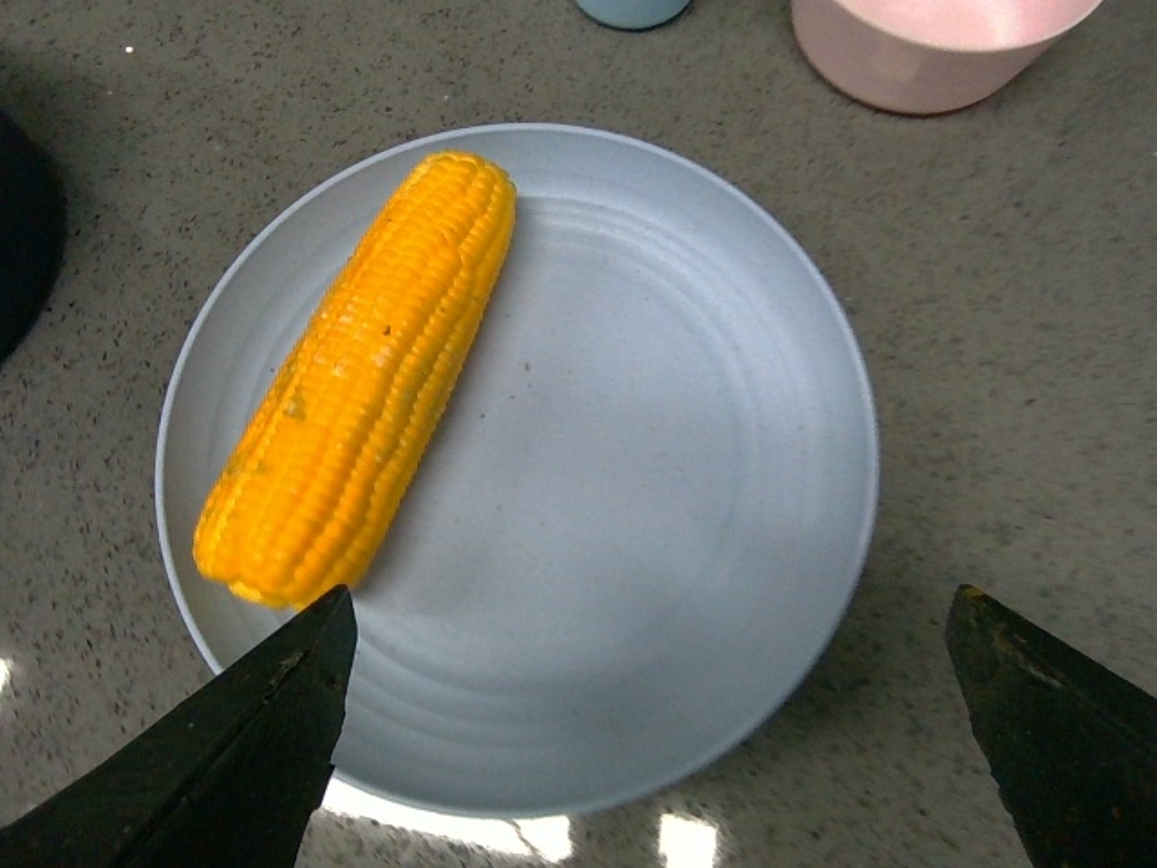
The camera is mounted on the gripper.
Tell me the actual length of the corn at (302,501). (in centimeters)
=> 15.5 cm
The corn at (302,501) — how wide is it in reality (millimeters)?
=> 47 mm
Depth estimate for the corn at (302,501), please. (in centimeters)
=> 19.9 cm
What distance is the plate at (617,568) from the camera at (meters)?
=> 0.234 m
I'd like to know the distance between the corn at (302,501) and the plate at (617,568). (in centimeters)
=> 9.8 cm
